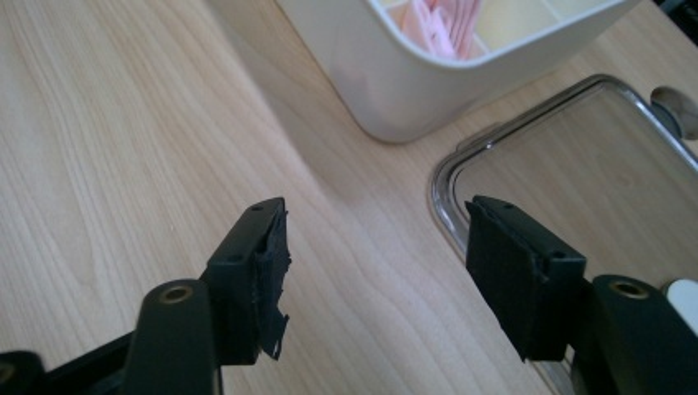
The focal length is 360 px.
1. What is the distance between the point at (376, 241) and the point at (86, 92), measured point to point? Measure in cm. Answer in a sentence.
I get 17 centimetres.
2. How far back from the lens is the point at (86, 92)? Measure in cm. Tell me briefly.
About 18 centimetres from the camera.
3. Can you tell how much farther the camera is from the point at (542, 119) than from the point at (376, 241)? Measure in cm. Answer in a sentence.
The point at (542, 119) is farther by 5 centimetres.
